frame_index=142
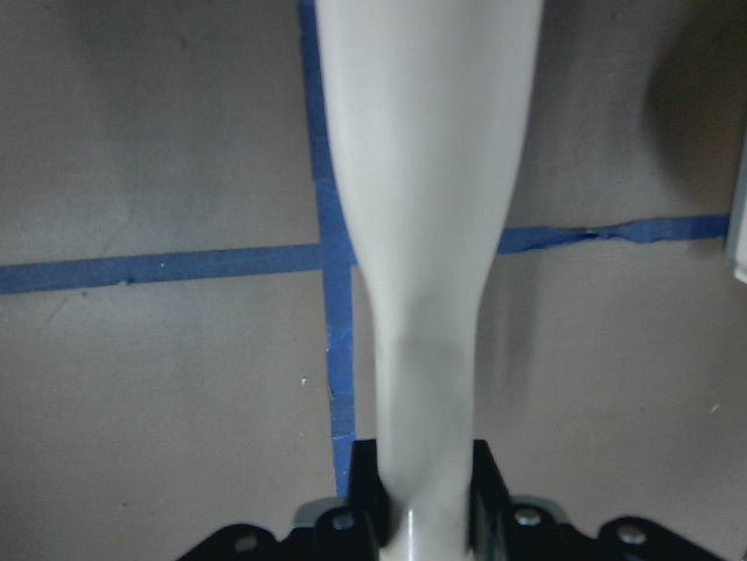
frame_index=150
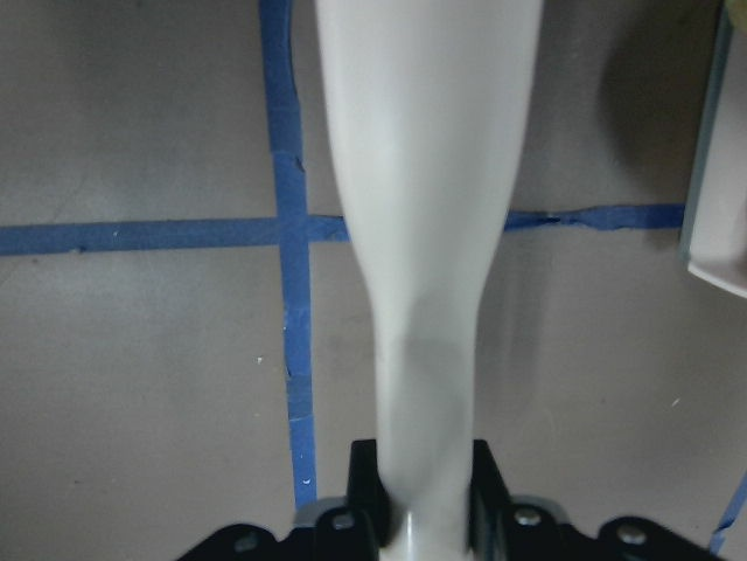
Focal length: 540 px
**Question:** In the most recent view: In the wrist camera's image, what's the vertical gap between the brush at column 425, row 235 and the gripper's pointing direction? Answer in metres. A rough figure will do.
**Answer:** up by 0.07 m

